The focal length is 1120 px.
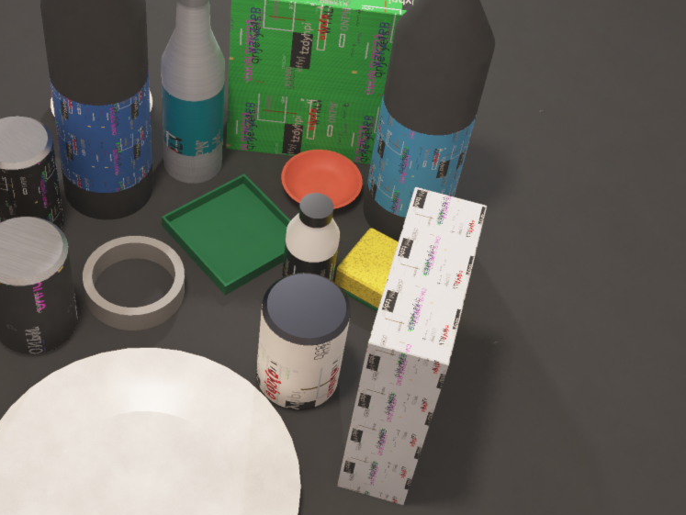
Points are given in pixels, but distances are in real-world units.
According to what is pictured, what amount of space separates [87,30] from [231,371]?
0.315 meters

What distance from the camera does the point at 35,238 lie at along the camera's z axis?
0.941 m

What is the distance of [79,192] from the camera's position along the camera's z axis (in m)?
1.080

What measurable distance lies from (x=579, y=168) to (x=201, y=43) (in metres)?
0.444

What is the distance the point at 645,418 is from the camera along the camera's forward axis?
3.361 feet

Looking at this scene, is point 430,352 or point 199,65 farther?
point 199,65

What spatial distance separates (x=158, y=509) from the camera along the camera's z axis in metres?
0.915

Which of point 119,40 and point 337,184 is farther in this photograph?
point 337,184

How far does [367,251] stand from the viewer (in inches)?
42.20

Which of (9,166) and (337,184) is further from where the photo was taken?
(337,184)

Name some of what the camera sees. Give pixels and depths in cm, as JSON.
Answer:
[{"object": "bowl", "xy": [322, 176], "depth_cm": 116.4}, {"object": "box", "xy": [410, 344], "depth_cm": 78.4}, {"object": "can", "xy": [28, 285], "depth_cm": 91.7}]

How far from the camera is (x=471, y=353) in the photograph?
1049 millimetres

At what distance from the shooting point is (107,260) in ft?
3.478

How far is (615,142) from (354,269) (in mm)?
377

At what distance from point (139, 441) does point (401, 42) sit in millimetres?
406

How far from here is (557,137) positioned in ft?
4.084

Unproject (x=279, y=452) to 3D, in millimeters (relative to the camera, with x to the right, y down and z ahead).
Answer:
(-53, 164, 945)

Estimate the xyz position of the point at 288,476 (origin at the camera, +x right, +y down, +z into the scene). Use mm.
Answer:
(-45, 182, 930)
